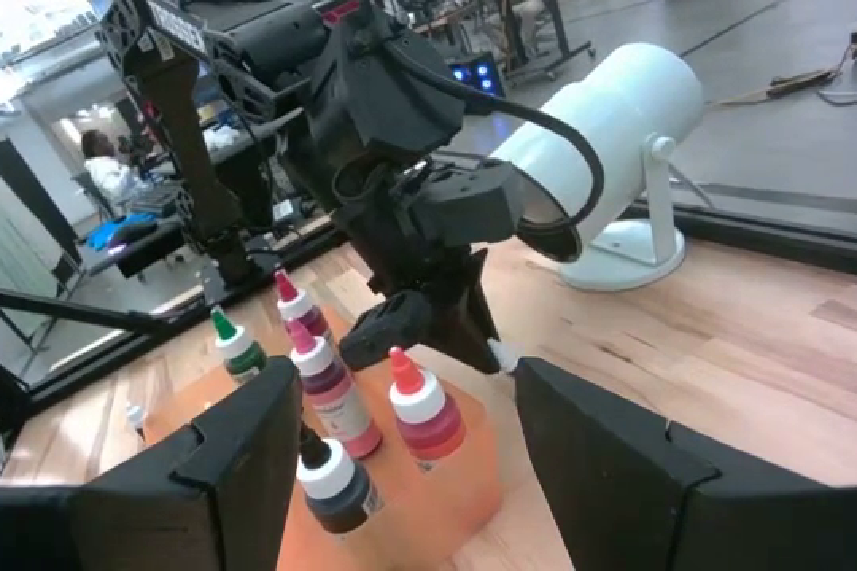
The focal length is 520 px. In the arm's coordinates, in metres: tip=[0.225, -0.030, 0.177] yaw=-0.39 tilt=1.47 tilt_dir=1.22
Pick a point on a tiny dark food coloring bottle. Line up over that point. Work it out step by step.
Tiny dark food coloring bottle: at (344, 500)
Where the gripper would land: below the image
Gap right in the image: about -0.066 m
Gap up in the image: about 0.087 m
Image right, in the arm's axes = (cos(yaw), sin(yaw)) = (cos(-0.39), sin(-0.39)) = (0.925, -0.380)
Image up, in the arm's axes = (-sin(yaw), cos(yaw)) = (0.380, 0.925)
Move = gap right * image right + gap up * image up = -0.066 * (0.925, -0.380) + 0.087 * (0.380, 0.925) = (-0.028, 0.106) m
Target = tip + move = (0.225, -0.030) + (-0.028, 0.106) = (0.197, 0.076) m
Distance to move = sqrt((-0.028)^2 + 0.106^2) = 0.110 m
Lined up to begin with (within 0.02 m)? 0.110 >= 0.02, so no
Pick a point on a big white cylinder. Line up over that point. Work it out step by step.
Big white cylinder: at (633, 102)
Where the gripper would land: below the image
Gap right in the image: about 0.180 m
Gap up in the image: about 0.300 m
Image right, in the arm's axes = (cos(yaw), sin(yaw)) = (cos(-0.39), sin(-0.39)) = (0.925, -0.380)
Image up, in the arm's axes = (-sin(yaw), cos(yaw)) = (0.380, 0.925)
Move = gap right * image right + gap up * image up = 0.180 * (0.925, -0.380) + 0.300 * (0.380, 0.925) = (0.280, 0.209) m
Target = tip + move = (0.225, -0.030) + (0.280, 0.209) = (0.505, 0.179) m
Distance to move = sqrt(0.280^2 + 0.209^2) = 0.349 m
Lined up to begin with (within 0.02 m)? 0.349 >= 0.02, so no
